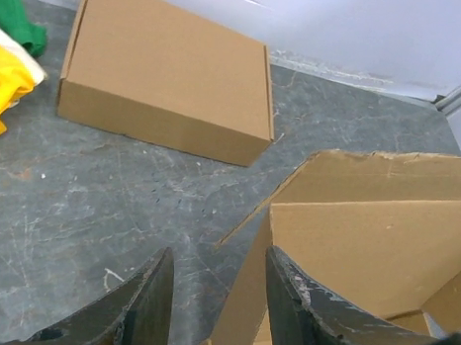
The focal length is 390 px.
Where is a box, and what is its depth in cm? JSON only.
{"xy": [156, 74], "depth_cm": 46.0}
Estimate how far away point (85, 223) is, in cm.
41.2
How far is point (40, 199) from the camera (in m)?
0.403
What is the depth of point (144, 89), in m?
0.443
